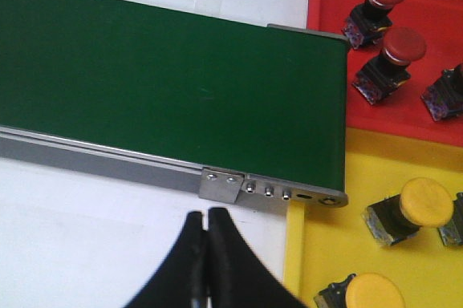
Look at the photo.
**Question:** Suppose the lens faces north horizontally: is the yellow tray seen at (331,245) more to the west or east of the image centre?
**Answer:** east

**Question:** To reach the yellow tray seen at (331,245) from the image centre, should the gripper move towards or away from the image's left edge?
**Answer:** away from

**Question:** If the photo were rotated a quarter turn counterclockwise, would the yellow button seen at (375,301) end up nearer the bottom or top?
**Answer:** top

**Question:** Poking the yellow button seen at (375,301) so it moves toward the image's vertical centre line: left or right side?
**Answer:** right

